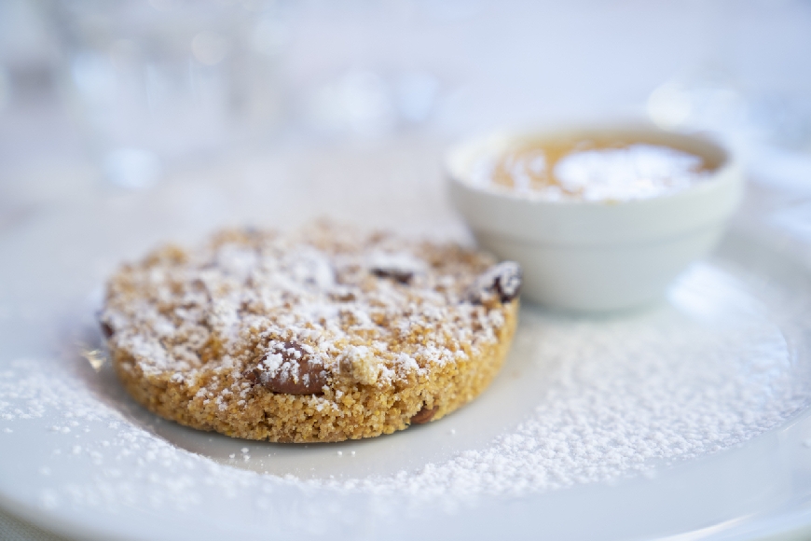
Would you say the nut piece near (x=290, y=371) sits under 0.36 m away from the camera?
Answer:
Yes.
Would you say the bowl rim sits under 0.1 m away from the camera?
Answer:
No.
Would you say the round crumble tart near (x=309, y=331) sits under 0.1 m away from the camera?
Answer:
No.
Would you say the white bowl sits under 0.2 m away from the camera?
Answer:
No.
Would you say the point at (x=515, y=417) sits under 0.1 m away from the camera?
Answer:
No.
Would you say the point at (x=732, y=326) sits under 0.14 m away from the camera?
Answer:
No.
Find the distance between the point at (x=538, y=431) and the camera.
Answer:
It's about 0.239 m away.
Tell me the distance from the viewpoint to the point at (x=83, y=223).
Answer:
It's about 0.329 m away.
